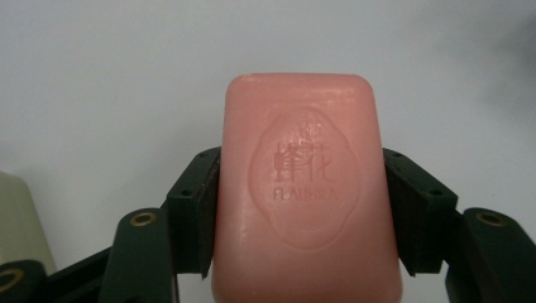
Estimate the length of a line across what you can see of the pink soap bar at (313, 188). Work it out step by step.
Actual size ≈ 4.4 cm
Opposite edges: (220, 188), (387, 188)
Size in the image = 387 − 220 = 167 px
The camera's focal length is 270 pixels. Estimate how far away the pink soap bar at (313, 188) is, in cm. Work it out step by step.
Depth = focal length × actual size / size in the image = 270 × 4.4 / 167 = 7.1 cm
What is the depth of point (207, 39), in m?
0.218
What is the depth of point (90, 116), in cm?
18.5
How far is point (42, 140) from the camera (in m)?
0.176
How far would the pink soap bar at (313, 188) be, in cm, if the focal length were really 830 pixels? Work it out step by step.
Depth = focal length × actual size / size in the image = 830 × 4.4 / 167 = 21.9 cm
